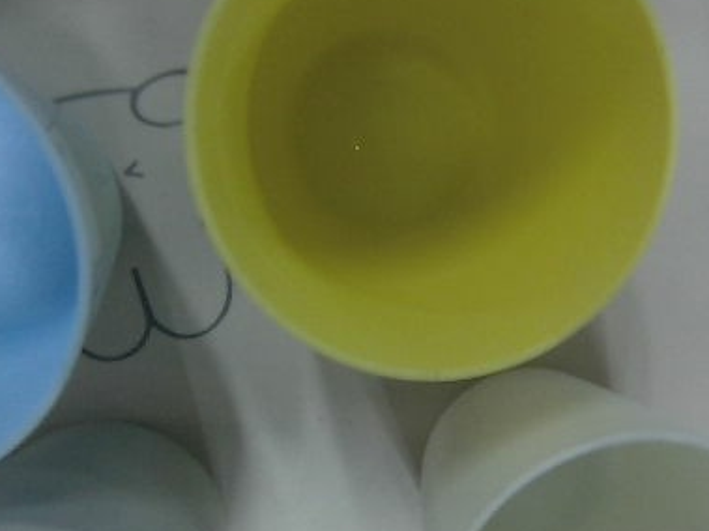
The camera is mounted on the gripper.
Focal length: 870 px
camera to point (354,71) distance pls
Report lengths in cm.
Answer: 20.9
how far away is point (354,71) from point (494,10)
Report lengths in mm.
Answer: 50
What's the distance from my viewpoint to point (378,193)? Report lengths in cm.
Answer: 21.4
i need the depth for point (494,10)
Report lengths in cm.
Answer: 16.6
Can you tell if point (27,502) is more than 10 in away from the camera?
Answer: no
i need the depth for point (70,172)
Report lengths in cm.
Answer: 13.2
